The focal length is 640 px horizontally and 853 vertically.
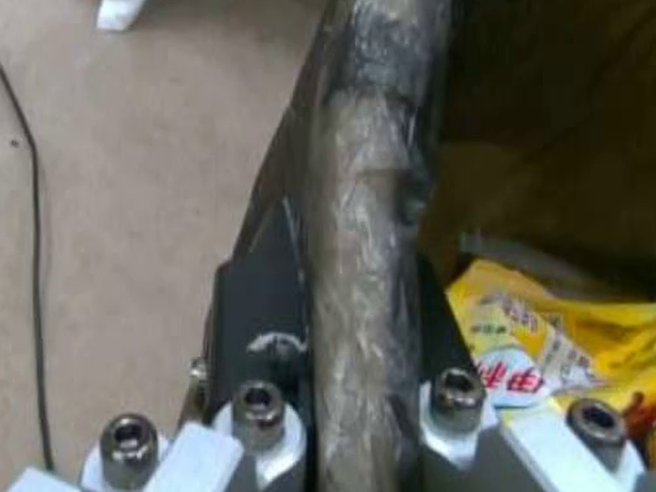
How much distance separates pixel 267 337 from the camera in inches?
4.25

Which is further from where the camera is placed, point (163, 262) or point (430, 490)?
point (163, 262)

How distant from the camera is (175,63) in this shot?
76.1 centimetres

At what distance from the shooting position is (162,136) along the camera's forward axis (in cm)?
69.8

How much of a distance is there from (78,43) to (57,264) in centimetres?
27.5

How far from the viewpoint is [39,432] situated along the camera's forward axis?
516 mm

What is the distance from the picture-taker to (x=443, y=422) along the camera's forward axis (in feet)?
0.322

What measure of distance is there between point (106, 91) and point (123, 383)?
308mm

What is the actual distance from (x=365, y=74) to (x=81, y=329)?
0.511 metres

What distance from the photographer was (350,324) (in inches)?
4.03

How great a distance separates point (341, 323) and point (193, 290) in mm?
513

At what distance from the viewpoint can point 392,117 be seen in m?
0.120

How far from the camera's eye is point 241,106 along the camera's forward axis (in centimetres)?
72.7

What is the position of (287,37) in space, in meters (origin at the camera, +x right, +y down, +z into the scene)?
(-0.052, -0.194, 0.793)

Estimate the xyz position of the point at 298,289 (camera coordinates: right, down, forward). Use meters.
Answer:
(-0.006, 0.006, 0.117)

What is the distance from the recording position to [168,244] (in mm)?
623

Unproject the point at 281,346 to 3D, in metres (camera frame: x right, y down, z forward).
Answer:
(-0.008, 0.013, 0.107)

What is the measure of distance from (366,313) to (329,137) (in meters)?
0.030
